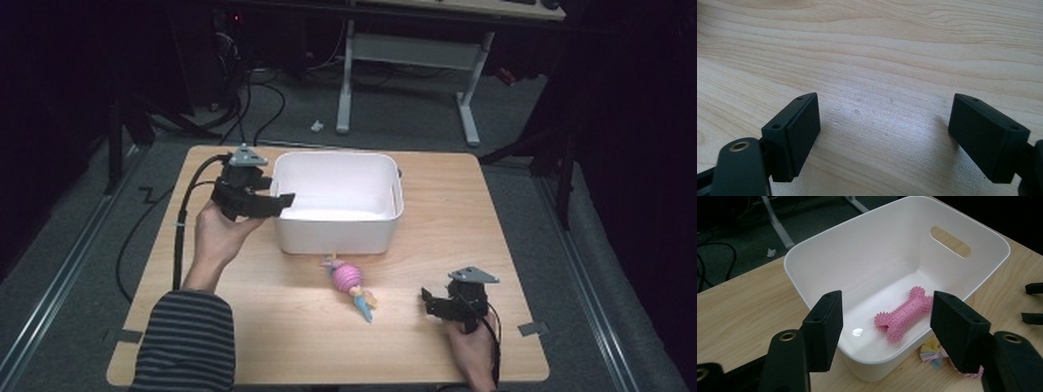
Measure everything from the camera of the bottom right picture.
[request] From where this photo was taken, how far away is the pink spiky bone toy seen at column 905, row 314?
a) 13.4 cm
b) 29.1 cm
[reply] b
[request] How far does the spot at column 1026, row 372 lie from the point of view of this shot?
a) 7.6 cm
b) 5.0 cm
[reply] b
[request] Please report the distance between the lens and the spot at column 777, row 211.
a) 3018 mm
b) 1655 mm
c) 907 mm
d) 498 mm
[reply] b
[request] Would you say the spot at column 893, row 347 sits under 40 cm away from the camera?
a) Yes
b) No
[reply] a
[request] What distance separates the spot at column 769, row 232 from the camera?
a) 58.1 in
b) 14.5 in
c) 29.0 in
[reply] a
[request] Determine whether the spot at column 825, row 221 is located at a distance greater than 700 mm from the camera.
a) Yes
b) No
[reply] a
